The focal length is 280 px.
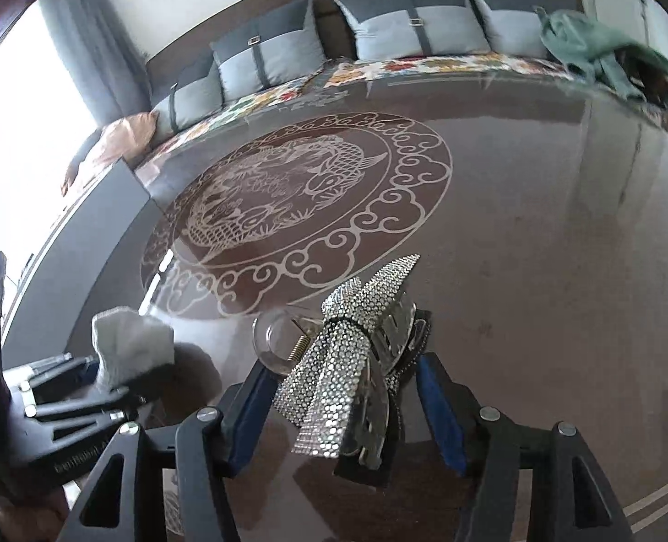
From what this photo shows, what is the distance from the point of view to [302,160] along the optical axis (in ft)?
0.955

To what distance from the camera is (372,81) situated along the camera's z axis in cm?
45.5

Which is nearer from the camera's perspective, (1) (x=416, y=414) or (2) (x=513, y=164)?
(1) (x=416, y=414)

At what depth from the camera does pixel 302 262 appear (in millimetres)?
190

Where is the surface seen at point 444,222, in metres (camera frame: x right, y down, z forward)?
(0.072, -0.033, 0.174)

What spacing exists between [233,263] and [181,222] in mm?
143

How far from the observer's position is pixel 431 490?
0.085 metres

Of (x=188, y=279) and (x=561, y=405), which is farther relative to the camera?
(x=188, y=279)

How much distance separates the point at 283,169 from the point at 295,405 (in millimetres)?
258

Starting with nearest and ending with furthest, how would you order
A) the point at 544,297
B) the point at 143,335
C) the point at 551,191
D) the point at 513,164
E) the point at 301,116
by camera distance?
the point at 544,297 < the point at 143,335 < the point at 551,191 < the point at 513,164 < the point at 301,116

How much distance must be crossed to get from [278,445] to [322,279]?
10.1 centimetres

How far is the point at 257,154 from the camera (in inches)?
13.79

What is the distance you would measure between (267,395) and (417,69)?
0.959m

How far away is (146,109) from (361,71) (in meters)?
1.493

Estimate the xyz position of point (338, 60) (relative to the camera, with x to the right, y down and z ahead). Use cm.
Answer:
(1.1, -96.4, 102.3)

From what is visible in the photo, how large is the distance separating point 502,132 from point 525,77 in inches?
12.57

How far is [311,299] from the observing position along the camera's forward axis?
168mm

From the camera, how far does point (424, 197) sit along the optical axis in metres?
0.195

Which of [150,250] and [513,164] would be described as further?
[150,250]

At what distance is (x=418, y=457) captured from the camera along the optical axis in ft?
0.316

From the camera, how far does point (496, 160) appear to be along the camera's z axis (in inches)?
7.92

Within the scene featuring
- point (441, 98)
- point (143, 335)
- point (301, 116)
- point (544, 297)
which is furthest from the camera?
point (301, 116)

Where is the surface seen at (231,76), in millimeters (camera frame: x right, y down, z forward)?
(-515, -973, 1090)
